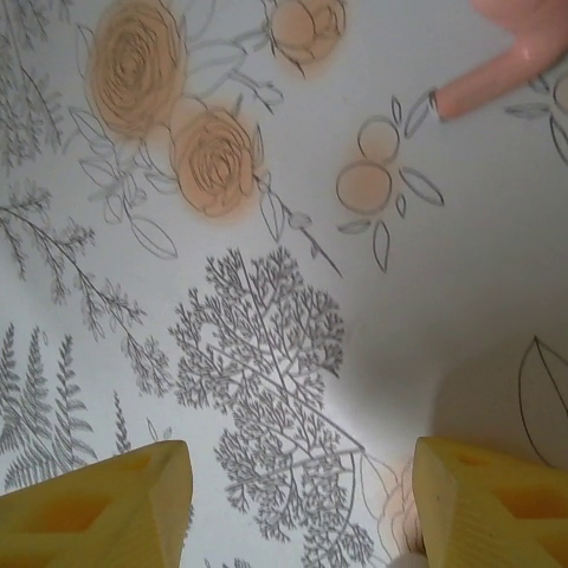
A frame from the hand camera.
If I'm looking through this camera, how far away is the coral-pink earbud at column 547, row 26? Tell me briefly.
Answer: 7.5 cm.
Determine the lateral and vertical displacement of the end effector required to align it with the coral-pink earbud at column 547, row 26 in the gripper frame. Answer in a sentence.
Answer: Move the gripper 4.0 cm right and 7.8 cm up.
